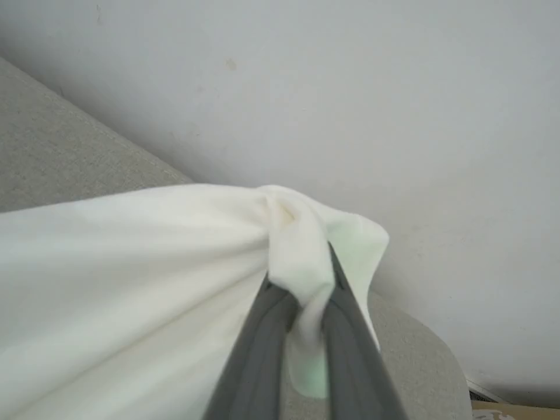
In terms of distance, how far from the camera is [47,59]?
0.334 m

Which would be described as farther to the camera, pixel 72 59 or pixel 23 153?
pixel 72 59

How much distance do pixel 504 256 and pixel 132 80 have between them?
46.8cm

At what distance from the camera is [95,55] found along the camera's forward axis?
12.05 inches

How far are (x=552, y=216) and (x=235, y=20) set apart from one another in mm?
338

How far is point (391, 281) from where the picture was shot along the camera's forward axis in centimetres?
45.0

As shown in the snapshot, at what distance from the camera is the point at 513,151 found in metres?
0.219

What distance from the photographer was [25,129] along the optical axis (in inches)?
8.28

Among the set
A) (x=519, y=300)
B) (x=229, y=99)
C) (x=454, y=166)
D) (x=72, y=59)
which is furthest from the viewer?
(x=519, y=300)

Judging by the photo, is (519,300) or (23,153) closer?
(23,153)

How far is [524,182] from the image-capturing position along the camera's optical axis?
237mm

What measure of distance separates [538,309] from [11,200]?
0.588 meters

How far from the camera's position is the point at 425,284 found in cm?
42.3

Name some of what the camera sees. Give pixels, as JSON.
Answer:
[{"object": "white cloth", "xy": [295, 245]}]

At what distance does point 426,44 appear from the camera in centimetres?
18.7

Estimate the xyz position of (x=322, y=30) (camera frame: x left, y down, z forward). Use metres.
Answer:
(-0.031, -0.132, 0.207)

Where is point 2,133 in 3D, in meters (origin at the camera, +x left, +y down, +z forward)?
(0.186, -0.051, 0.200)

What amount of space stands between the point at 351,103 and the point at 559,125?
0.158m
